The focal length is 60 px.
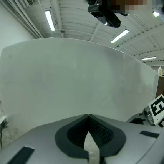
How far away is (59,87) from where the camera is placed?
524 millimetres

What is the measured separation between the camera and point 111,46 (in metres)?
3.529

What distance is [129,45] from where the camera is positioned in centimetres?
269.0

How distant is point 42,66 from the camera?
0.518 m

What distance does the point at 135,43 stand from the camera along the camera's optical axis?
7.516 ft

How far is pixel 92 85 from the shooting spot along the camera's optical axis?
1.789ft

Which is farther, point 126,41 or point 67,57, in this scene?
point 126,41

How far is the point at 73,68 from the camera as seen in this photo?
53.5 centimetres

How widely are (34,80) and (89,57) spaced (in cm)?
59.7

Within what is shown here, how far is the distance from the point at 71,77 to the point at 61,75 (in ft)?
0.285

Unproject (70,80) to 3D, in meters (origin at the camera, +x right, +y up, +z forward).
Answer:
(-0.102, 0.014, 0.531)

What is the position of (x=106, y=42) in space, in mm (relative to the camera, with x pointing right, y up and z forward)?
(1537, 2603, 3143)

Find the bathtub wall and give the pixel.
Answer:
(78, 82)

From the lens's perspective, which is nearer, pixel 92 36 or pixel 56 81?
pixel 56 81

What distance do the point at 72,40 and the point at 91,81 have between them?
46.7 cm

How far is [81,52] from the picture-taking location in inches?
21.38

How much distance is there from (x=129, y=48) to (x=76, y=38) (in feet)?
11.922
